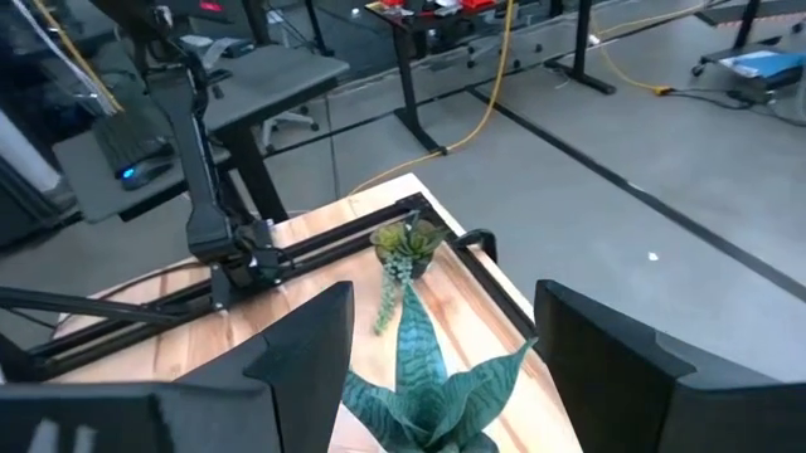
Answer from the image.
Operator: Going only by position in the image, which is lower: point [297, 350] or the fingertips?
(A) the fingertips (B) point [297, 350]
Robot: B
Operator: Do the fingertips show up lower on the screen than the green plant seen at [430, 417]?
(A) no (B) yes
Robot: A
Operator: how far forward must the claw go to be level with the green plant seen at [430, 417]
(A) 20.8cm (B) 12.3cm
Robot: A
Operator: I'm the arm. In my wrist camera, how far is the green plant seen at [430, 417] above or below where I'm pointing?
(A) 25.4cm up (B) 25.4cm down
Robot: B
